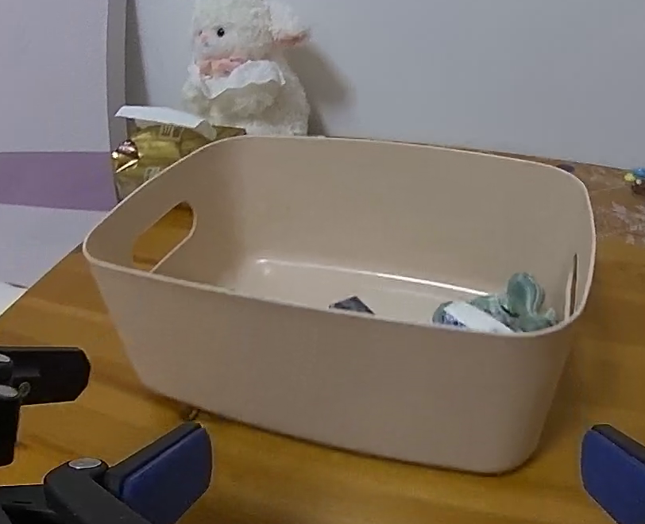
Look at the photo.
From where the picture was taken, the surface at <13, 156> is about 89.2 centimeters away.
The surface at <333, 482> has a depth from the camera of 33.3 centimeters.
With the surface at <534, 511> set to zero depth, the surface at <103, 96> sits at 49.2 centimeters.
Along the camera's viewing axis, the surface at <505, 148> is 72.9 centimeters out.
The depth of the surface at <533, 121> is 69.7 centimeters.
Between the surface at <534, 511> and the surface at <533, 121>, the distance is 53.3 centimeters.
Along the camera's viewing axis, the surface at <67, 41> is 78.3 centimeters out.
